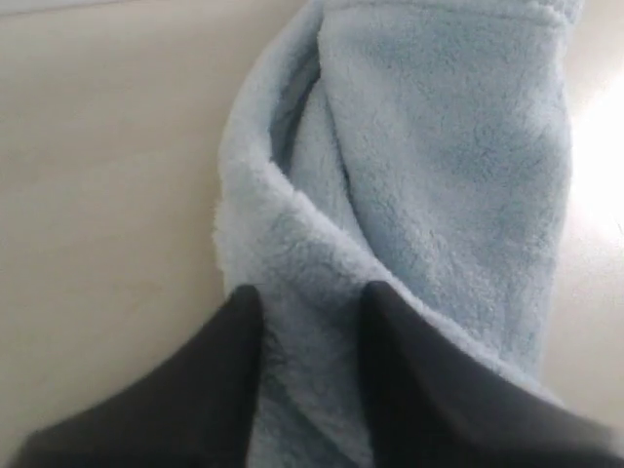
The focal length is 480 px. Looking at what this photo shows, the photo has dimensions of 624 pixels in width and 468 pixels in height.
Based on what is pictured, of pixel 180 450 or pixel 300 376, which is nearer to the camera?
pixel 180 450

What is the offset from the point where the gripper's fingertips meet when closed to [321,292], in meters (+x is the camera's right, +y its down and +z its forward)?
(0.001, -0.012, -0.002)

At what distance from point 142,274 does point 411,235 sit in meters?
0.083

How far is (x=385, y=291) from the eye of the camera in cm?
10.8

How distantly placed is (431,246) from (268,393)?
6.4 centimetres

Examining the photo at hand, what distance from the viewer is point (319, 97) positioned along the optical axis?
0.167 m

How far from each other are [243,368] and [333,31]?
123 mm

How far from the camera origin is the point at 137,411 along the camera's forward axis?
0.204 feet

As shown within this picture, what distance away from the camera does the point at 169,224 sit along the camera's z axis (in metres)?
0.156

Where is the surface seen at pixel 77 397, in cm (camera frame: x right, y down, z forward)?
(-6.1, 4.9, 12.8)

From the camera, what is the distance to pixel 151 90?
172mm

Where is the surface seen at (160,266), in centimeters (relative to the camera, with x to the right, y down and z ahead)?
(-4.6, 1.7, 14.9)

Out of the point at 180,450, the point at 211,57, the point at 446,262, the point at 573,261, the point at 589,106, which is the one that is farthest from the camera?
the point at 589,106

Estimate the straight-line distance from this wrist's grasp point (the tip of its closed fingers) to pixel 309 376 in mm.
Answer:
9

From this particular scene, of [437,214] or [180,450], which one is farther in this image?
[437,214]

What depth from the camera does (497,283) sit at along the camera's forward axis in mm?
149

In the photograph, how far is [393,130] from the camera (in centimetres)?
15.7

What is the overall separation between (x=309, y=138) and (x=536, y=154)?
0.073m

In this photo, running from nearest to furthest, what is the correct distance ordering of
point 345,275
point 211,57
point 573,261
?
1. point 345,275
2. point 211,57
3. point 573,261

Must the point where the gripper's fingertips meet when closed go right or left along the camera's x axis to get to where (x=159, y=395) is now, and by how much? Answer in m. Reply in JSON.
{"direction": "left", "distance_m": 0.023}

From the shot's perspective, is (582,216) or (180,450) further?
(582,216)

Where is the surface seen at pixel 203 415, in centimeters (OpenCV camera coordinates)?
(-1.3, 2.6, 6.1)

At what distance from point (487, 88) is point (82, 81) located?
0.442ft

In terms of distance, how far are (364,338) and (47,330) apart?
0.285ft

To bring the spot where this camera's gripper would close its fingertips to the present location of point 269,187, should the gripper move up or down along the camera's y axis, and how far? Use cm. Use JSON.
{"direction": "up", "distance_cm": 3.8}

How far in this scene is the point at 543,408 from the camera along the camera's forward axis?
64mm

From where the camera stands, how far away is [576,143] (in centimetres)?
25.1
